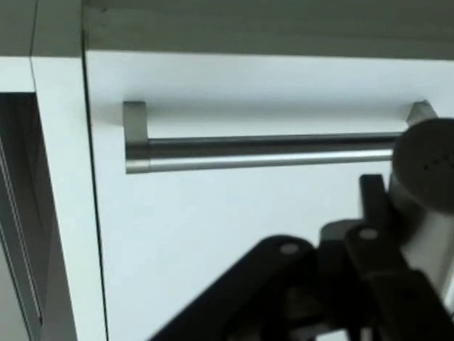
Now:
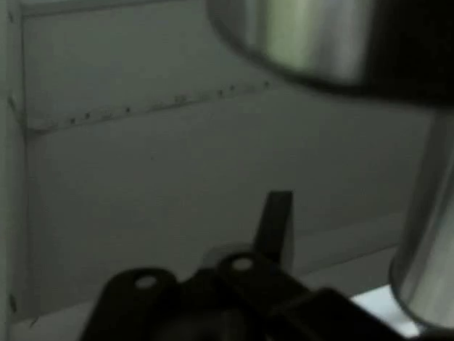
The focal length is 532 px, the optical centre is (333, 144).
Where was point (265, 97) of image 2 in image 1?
out of view
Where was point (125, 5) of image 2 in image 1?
out of view
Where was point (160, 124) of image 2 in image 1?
out of view
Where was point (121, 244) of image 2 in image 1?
[168, 10]
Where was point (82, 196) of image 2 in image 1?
out of view
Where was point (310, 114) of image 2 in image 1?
out of view
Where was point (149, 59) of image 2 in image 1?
out of view
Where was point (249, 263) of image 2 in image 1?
on the gripper
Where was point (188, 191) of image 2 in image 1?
out of view
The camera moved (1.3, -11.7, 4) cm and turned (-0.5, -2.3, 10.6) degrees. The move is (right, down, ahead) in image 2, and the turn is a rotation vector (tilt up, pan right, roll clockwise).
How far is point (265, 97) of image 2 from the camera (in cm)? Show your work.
Match in image 1: out of view, so can't triangulate
Depth: about 38.2 cm
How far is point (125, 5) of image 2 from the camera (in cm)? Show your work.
Match in image 1: out of view, so can't triangulate
Depth: about 45.3 cm
